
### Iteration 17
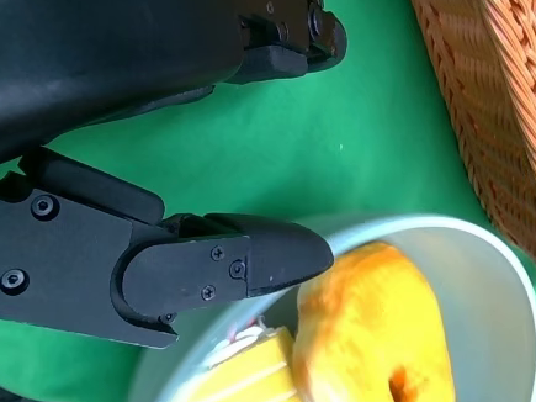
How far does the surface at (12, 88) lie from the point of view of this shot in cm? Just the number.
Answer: 6.5
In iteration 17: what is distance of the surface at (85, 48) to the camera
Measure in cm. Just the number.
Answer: 7.1
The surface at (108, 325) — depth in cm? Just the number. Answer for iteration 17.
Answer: 11.1

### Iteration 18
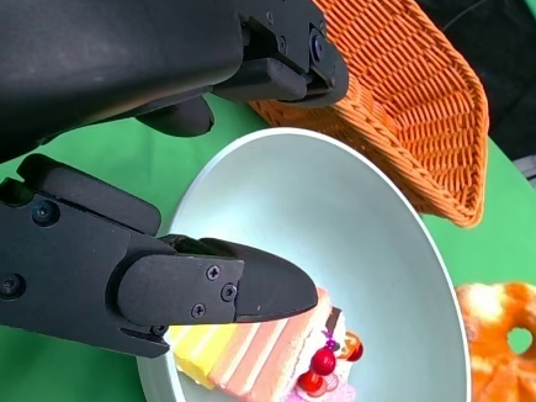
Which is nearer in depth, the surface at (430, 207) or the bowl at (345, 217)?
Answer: bowl at (345, 217)
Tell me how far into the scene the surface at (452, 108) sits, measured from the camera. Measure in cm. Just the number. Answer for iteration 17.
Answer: 28.8
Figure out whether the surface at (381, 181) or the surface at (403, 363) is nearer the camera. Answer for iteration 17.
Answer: surface at (403, 363)

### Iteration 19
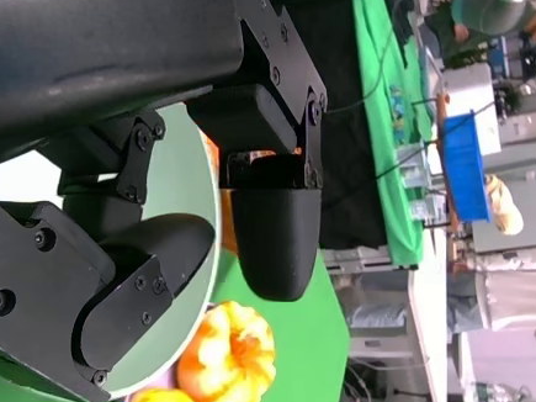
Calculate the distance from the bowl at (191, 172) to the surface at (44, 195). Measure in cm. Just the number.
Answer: 10.7
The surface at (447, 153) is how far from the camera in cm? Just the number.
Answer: 119.8
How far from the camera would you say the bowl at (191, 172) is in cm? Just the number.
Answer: 37.0
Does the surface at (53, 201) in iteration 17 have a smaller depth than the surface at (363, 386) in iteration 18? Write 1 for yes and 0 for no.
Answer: 1
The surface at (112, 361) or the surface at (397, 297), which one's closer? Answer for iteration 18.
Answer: surface at (112, 361)
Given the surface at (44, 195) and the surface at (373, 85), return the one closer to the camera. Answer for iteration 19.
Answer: surface at (44, 195)
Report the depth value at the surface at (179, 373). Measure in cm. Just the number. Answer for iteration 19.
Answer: 38.8
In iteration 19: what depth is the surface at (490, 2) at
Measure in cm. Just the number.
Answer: 149.1
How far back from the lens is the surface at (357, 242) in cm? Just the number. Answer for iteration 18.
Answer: 31.3
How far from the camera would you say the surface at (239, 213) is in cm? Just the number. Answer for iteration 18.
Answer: 29.6
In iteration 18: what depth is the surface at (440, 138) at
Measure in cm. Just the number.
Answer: 44.8
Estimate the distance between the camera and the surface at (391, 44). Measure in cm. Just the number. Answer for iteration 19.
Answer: 117.5
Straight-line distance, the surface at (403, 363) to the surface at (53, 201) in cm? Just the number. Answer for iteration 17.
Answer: 15.0
